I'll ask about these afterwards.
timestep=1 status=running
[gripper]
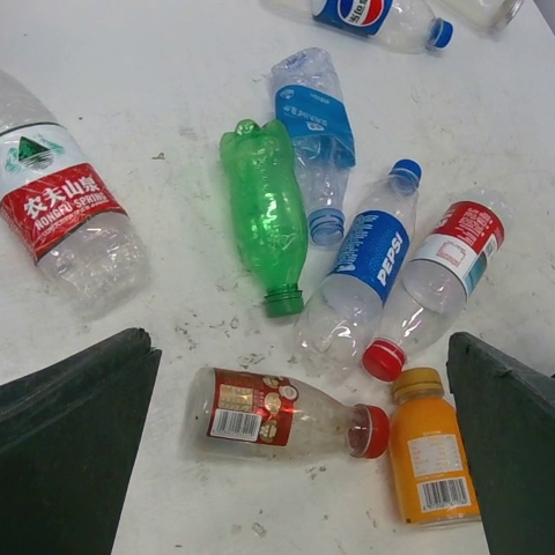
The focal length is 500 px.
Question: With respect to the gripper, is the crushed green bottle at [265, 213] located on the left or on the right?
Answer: left

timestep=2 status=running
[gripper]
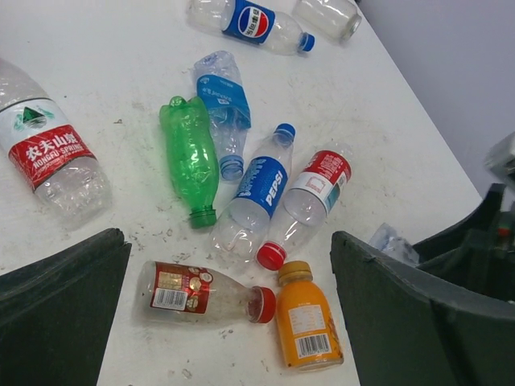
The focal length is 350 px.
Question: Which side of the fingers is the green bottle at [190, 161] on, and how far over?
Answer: 54 mm left

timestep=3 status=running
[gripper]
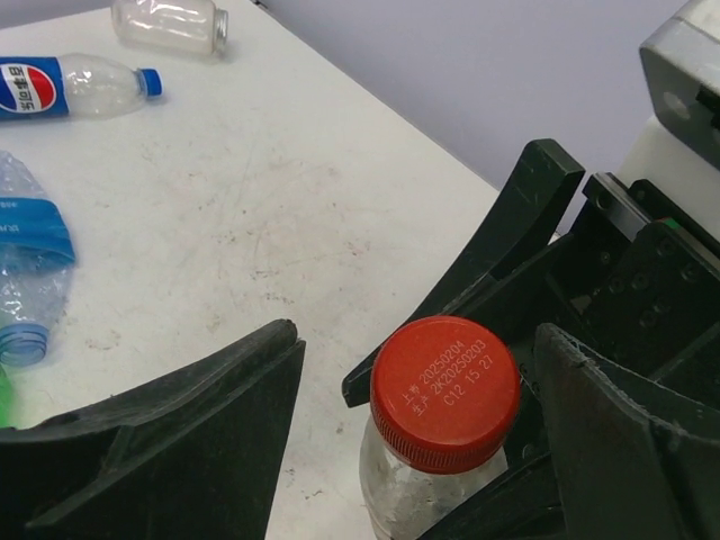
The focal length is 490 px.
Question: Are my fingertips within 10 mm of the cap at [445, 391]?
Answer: no

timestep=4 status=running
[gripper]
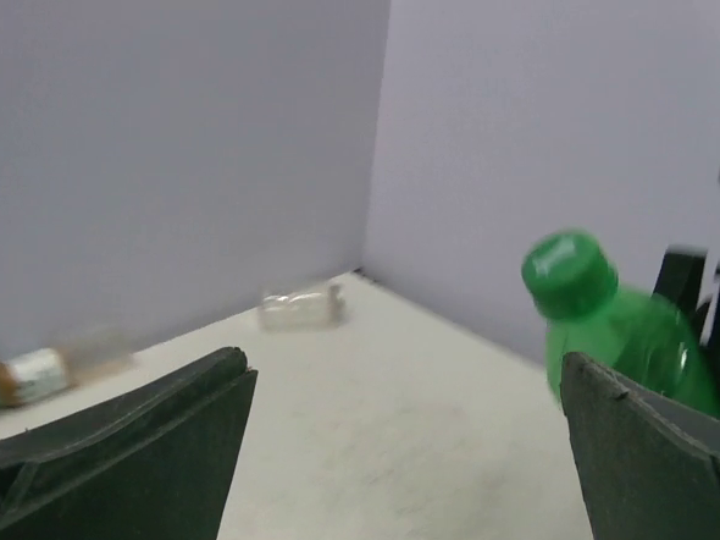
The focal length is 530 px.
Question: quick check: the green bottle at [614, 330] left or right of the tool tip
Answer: right

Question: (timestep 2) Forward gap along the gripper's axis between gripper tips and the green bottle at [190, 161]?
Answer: 208 mm

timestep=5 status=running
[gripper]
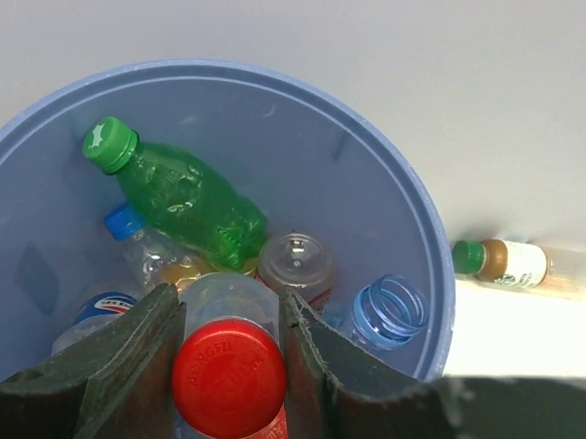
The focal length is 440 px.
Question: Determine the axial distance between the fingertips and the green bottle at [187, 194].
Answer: 110 mm

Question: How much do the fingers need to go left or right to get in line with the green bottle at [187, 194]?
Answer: 30 mm left

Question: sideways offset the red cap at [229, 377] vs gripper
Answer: 2 mm right

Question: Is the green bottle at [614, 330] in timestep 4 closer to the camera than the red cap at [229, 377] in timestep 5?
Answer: no

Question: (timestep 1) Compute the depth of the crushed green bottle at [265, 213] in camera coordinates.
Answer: 394 mm

